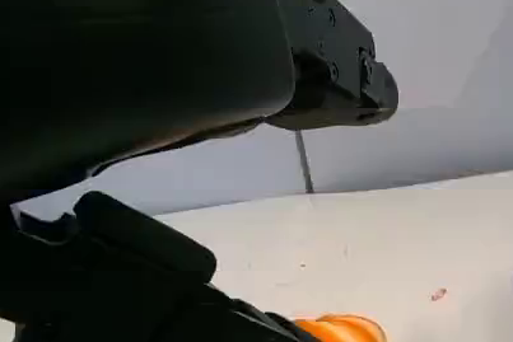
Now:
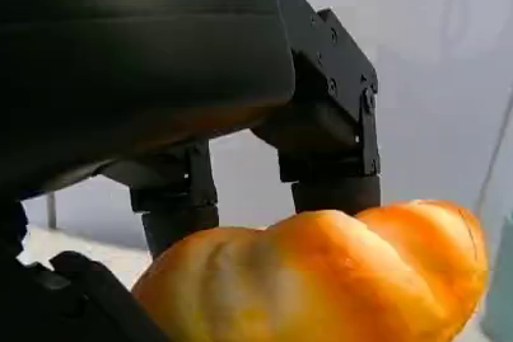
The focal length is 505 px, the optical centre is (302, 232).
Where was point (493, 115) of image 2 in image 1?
out of view
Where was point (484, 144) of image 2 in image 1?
out of view
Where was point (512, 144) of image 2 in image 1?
out of view
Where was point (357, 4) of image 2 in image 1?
out of view
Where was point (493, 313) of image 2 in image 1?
out of view
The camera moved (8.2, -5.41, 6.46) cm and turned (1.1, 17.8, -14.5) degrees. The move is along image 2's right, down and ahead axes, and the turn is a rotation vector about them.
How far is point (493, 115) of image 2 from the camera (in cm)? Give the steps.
Match in image 1: out of view, so can't triangulate
Estimated depth ~ 41.2 cm
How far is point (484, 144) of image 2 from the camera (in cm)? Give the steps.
Match in image 1: out of view, so can't triangulate
Estimated depth ~ 42.3 cm
